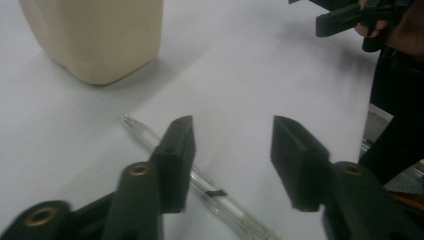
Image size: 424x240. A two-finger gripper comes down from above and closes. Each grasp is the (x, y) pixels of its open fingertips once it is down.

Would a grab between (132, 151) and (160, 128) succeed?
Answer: Yes

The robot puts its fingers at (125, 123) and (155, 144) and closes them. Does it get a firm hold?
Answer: No

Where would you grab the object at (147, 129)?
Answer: [[112, 161], [165, 113]]

